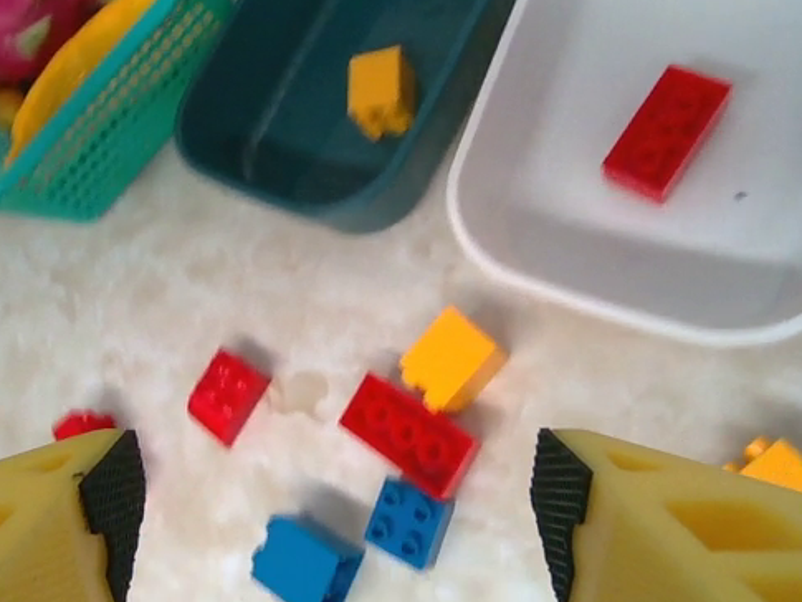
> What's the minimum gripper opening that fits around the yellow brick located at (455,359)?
Approximately 3.9 centimeters
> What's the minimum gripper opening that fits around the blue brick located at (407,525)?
Approximately 3.4 centimeters
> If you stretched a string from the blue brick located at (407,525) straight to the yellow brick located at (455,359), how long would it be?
Approximately 8.0 centimeters
